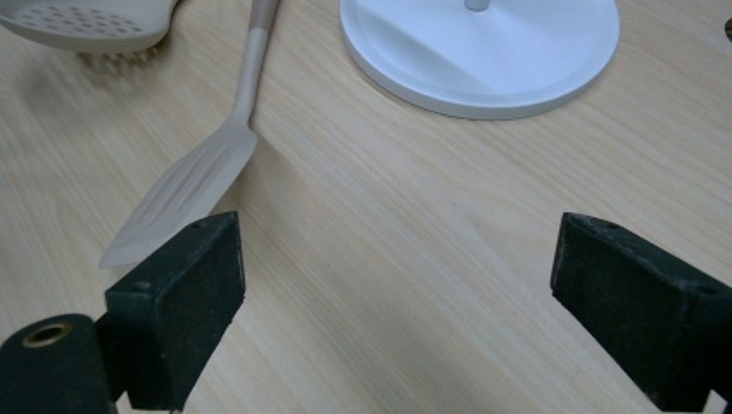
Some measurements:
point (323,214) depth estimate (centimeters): 22.2
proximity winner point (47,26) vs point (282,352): point (282,352)
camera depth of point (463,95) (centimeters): 24.5
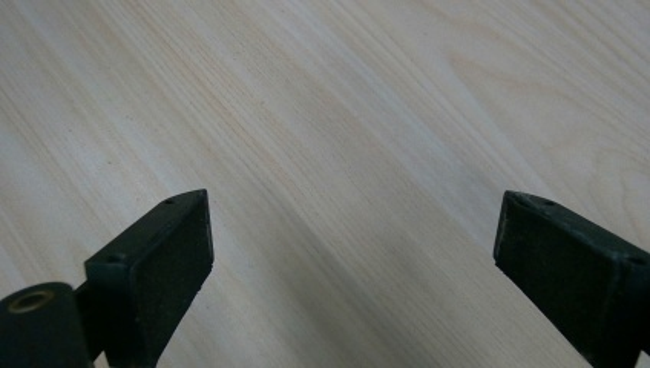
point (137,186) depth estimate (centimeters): 14.0
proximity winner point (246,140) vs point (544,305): point (544,305)
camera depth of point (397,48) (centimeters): 15.3
